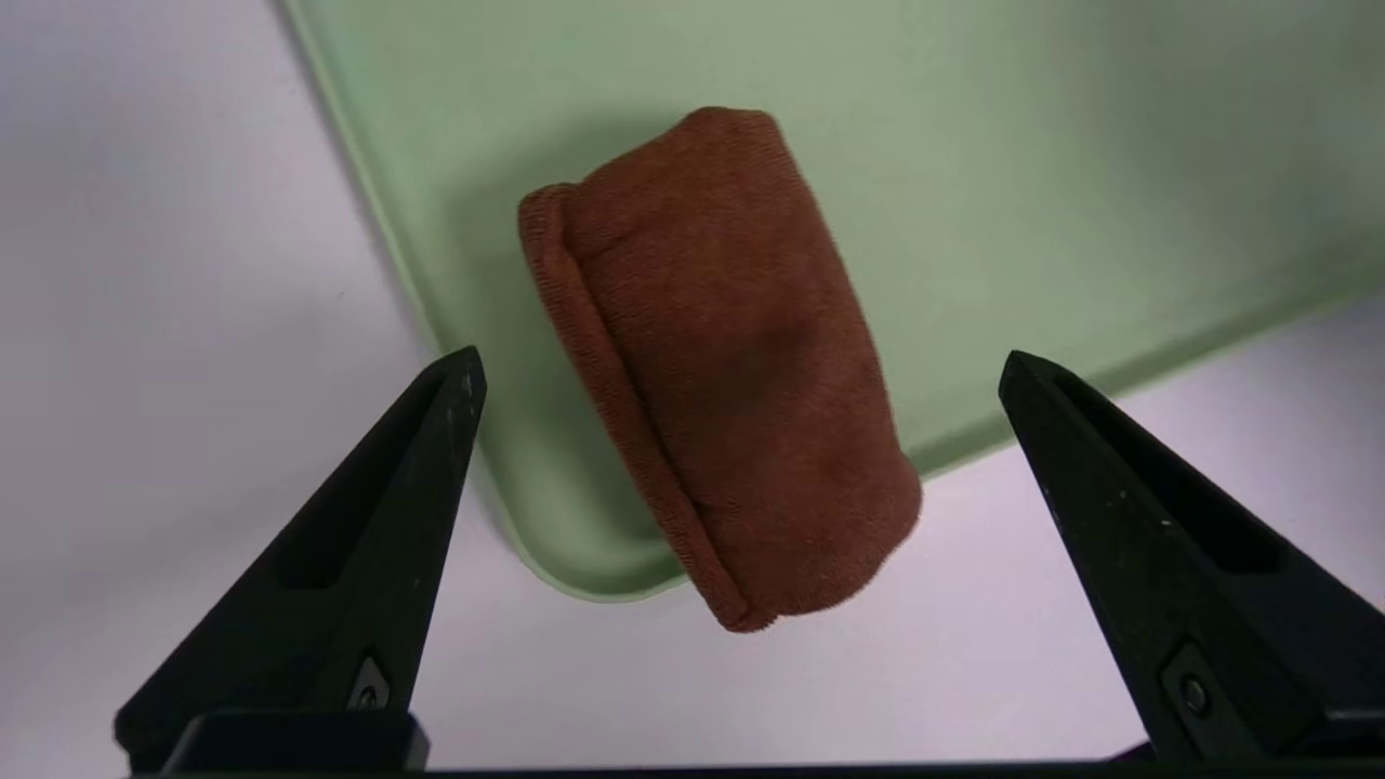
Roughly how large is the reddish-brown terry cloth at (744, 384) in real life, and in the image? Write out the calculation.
True span ≈ 12.1 cm
Edge pixels: (629, 153), (850, 595)
Apparent span = √((850 - 629)² + (595 - 153)²) = 494 px
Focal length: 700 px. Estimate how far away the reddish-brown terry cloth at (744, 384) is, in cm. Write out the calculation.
Depth = focal length × true span / apparent span = 700 × 12.1 / 494 = 17.1 cm
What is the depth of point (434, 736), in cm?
22.6
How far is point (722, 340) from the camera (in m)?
0.16
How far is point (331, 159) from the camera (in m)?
0.20
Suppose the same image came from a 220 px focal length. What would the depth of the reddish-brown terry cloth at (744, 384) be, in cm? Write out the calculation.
Depth = focal length × true span / apparent span = 220 × 12.1 / 494 = 5.4 cm
